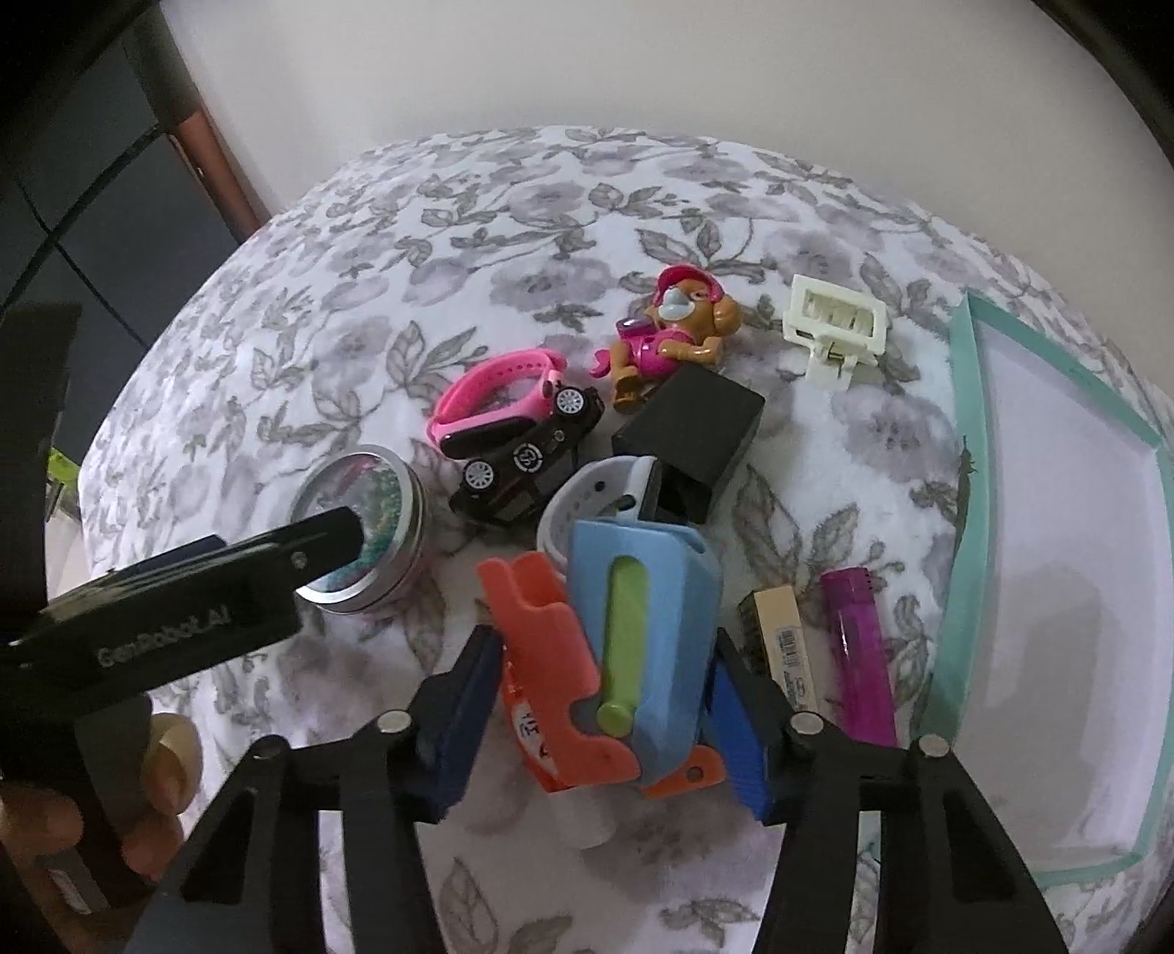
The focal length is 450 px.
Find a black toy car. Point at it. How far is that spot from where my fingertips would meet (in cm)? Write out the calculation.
Where the fingertips would meet: pixel (598, 641), depth ≈ 12.9 cm
Black toy car: pixel (507, 485), depth ≈ 16.0 cm
Forward = object depth − fingertip depth = 16.0 − 12.9 = 3.1 cm
Right of the fingertips ≈ -3.2 cm
Down from the fingertips ≈ -4.8 cm
Straight-line distance = √(forward² + right² + down²) = √(3.1² + (-3.2)² + (-4.8)²) = 6.5 cm
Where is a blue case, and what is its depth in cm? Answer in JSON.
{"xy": [679, 561], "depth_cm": 9.8}
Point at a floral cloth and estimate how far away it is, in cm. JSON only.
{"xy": [442, 253], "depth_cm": 27.8}
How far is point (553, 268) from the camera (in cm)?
25.0
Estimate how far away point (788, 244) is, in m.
0.238
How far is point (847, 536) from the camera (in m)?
0.163
